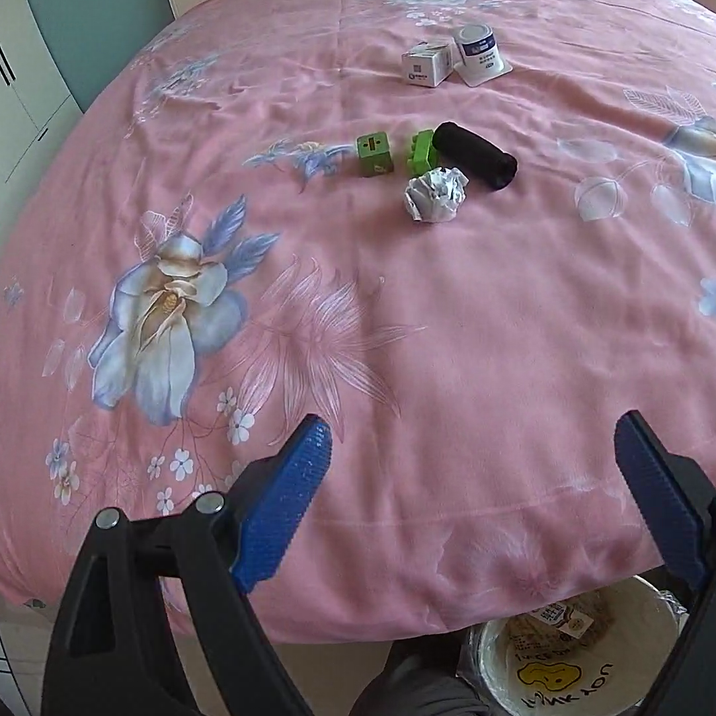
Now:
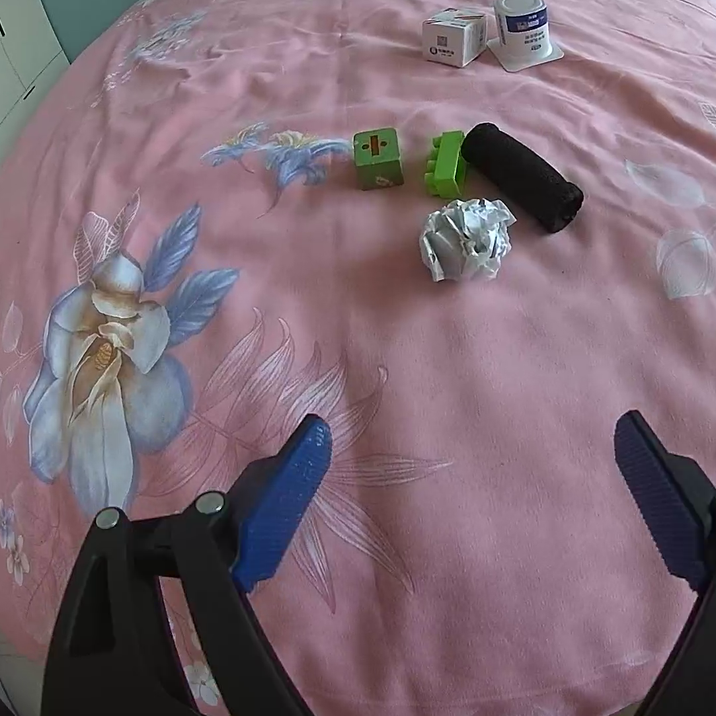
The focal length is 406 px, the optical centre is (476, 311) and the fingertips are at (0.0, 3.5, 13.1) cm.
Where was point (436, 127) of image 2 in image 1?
[415, 130]
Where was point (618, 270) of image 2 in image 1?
[545, 207]
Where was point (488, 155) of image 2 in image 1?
[450, 143]
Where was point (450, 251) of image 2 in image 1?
[423, 199]
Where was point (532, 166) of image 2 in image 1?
[480, 147]
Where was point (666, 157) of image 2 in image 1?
[590, 132]
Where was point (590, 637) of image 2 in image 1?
[536, 454]
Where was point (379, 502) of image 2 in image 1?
[378, 358]
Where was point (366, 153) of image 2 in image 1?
[366, 149]
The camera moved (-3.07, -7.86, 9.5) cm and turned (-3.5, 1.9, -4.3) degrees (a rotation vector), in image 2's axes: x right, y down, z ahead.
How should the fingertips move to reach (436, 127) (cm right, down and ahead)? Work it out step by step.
Match in image 1: (415, 130)
Lens distortion: too large to triangulate
Depth by eye ≈ 28.5 cm
Right of the camera ≈ -3.0 cm
Down from the camera ≈ -13.9 cm
From the fingertips = (right, down, depth) − fingertips = (-3.0, -13.9, 28.5) − (0.0, 3.5, 13.1) = (-3.0, -17.4, 15.4) cm
Would the fingertips close on that exact spot? no
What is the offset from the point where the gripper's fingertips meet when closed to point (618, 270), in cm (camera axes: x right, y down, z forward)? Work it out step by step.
Match in image 1: (545, 207)
Lens distortion: small
Corrected for the turn = (545, 207) rotated by (3.5, -1.9, 4.3) degrees = (541, 186)
Disparity in y = 186 − 270 = -84 px
Pixels from centre = 186 − 311 = -125 px
Depth = (focal length × move down − pixels from centre × move ahead) ÷ disparity = (406 × (-7.86) − (-125) × 9.5) ÷ (-84) = (-3191.16 − (-1187.5)) ÷ (-84) = -2003.66 ÷ (-84) = 23.9 cm
Right of the camera ≈ 8.7 cm
Down from the camera ≈ -2.5 cm
From the fingertips = (right, down, depth) − fingertips = (8.7, -2.5, 23.9) − (0.0, 3.5, 13.1) = (8.7, -6.0, 10.8) cm
Would the fingertips close on that exact spot? no
